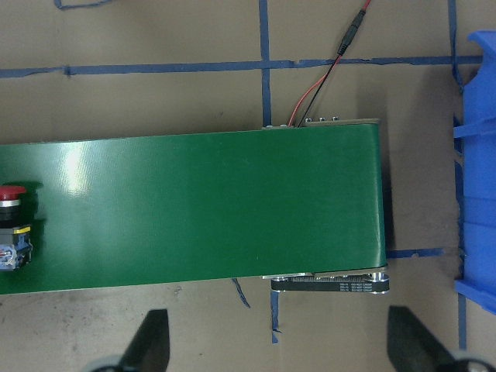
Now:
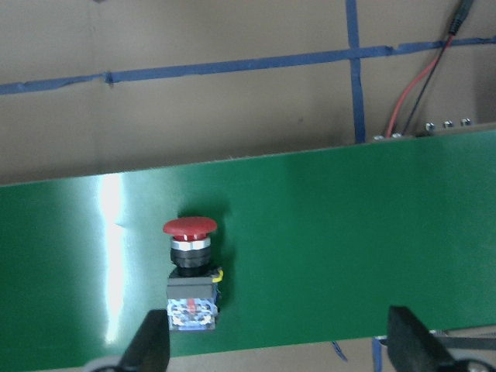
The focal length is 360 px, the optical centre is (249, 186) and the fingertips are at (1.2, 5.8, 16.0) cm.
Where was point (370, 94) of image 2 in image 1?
[276, 96]
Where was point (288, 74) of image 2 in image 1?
[213, 77]
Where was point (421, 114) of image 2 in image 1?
[315, 113]
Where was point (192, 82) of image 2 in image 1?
[135, 78]
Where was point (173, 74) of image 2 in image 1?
[120, 71]
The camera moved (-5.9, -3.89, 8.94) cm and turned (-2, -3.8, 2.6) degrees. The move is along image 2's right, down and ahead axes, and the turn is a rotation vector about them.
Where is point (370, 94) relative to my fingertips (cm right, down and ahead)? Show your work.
Same point in image 1: (276, 96)
Lens distortion: small
With the camera's turn undone = (276, 96) rotated by (2, 3.8, -2.6) degrees = (296, 80)
Parallax in x = 296 − 370 = -74 px
Pixels from centre = 296 − 249 = 47 px
Depth = (focal length × move right − pixels from centre × move ahead) ÷ parallax = (360 × (-5.9) − 47 × 8.94) ÷ (-74) = (-2124 − 420.18) ÷ (-74) = -2544.18 ÷ (-74) = 34.4 cm
Right of the camera = (x − centre x) × depth ÷ focal length = (370 − 249) × 34.4 ÷ 360 = 11.6 cm
Down from the camera = (y − centre y) × depth ÷ focal length = (94 − 186) × 34.4 ÷ 360 = -8.8 cm
Offset = (right, down, depth) − fingertips = (11.6, -8.8, 34.4) − (1.2, 5.8, 16.0) = (10.4, -14.6, 18.4) cm
If I closed now, would that point be between the fingertips? no
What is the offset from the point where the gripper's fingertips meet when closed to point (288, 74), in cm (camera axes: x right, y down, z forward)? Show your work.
Same point in image 1: (213, 77)
Lens distortion: small
With the camera's turn undone = (213, 77) rotated by (2, 3.8, -2.6) degrees = (232, 65)
Parallax in x = 232 − 288 = -56 px
Pixels from centre = 232 − 249 = -17 px
Depth = (focal length × move right − pixels from centre × move ahead) ÷ parallax = (360 × (-5.9) − (-17) × 8.94) ÷ (-56) = (-2124 − (-151.98)) ÷ (-56) = -1972.02 ÷ (-56) = 35.2 cm
Right of the camera = (x − centre x) × depth ÷ focal length = (288 − 249) × 35.2 ÷ 360 = 3.8 cm
Down from the camera = (y − centre y) × depth ÷ focal length = (74 − 186) × 35.2 ÷ 360 = -11.0 cm
Offset = (right, down, depth) − fingertips = (3.8, -11.0, 35.2) − (1.2, 5.8, 16.0) = (2.6, -16.8, 19.2) cm
If I closed now, would that point be between the fingertips? no
